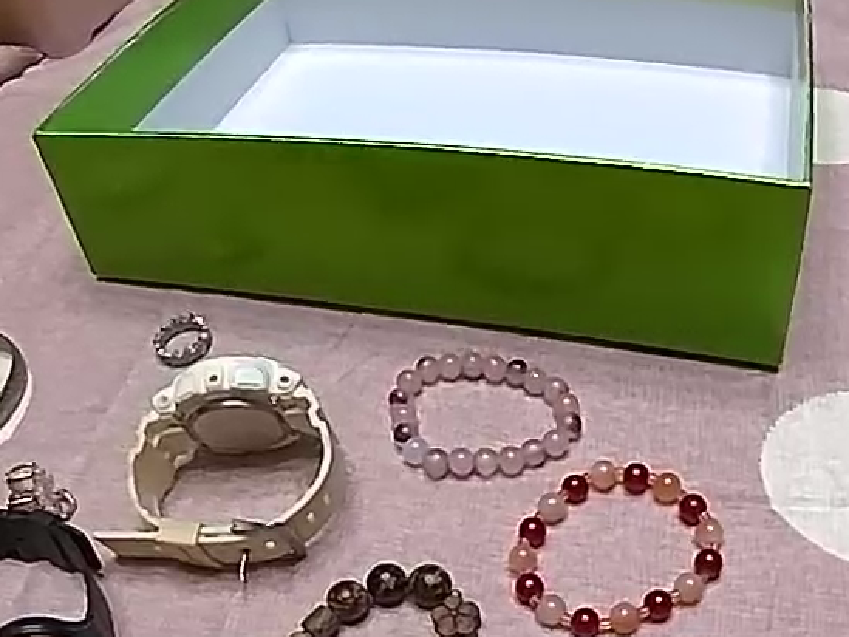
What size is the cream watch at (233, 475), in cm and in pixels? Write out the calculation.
Actual size ≈ 6.4 cm
Opposite edges: (193, 564), (283, 366)
Size in the image = √((283 - 193)² + (564 - 366)²) = 217 px
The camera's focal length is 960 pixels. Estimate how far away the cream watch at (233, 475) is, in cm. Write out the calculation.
Distance from the camera = focal length · actual size / size in the image = 960 · 6.4 / 217 = 28.3 cm
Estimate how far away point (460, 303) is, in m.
0.33
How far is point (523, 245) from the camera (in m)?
0.30
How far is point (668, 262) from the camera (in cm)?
28.6
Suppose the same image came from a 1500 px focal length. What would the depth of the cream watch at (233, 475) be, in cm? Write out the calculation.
Distance from the camera = focal length · actual size / size in the image = 1500 · 6.4 / 217 = 44.2 cm
